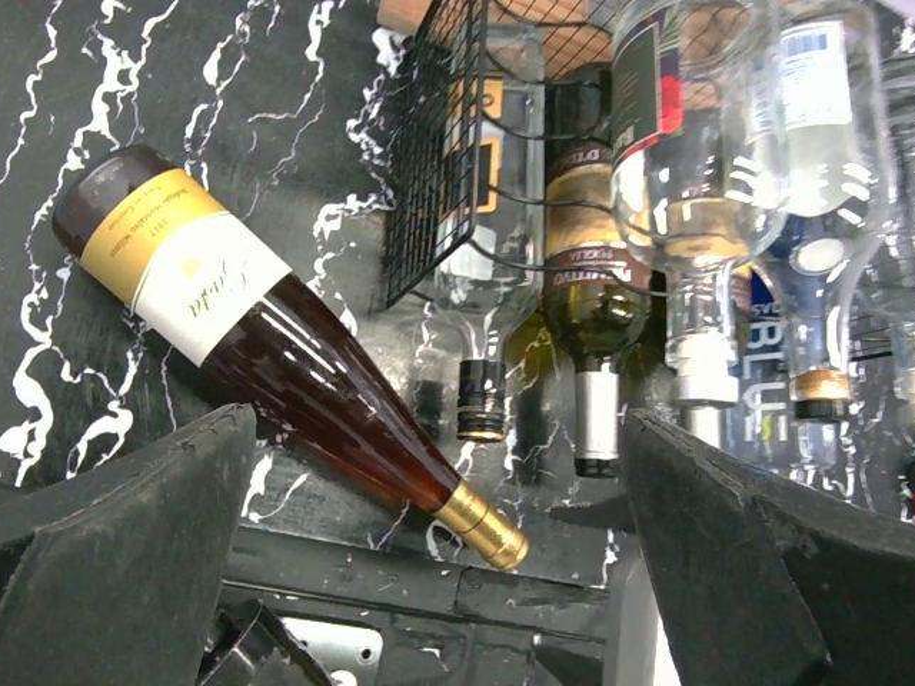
The off-center distance of the wine bottle seen at (172, 253) from the gripper centerline is 5.3 inches to the left.
Only counting the approach direction, the wine bottle seen at (172, 253) is forward of the fingertip plane by 6.0 inches.
